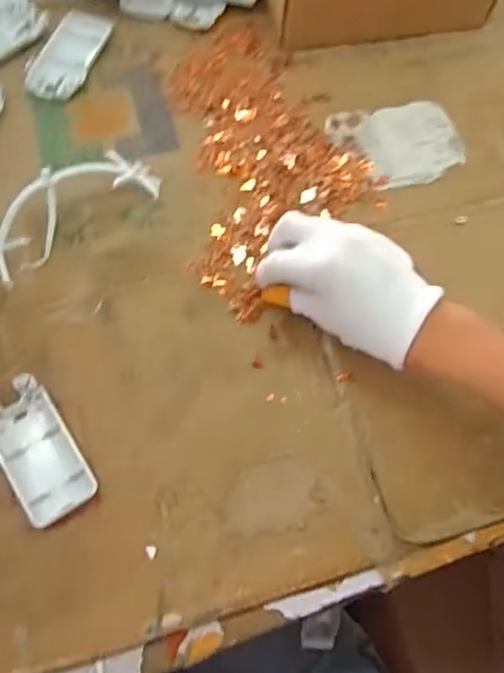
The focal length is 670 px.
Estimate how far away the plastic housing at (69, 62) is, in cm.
59.5
